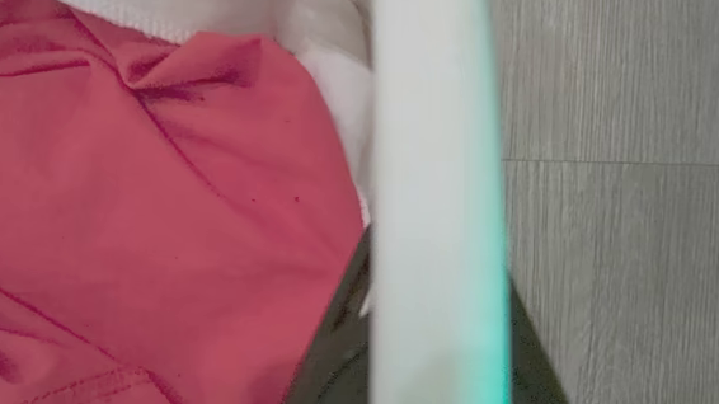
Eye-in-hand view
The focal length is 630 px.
Range to the clothes at (89, 181), in centimeters?
16.5

Guess how far the point at (14, 114) is from the lens. I need it in centimeters.
16.8

Please tell me the depth of the point at (206, 43) as seen from the camera. I need it in centimeters.
16.7

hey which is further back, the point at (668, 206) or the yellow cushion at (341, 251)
not in view

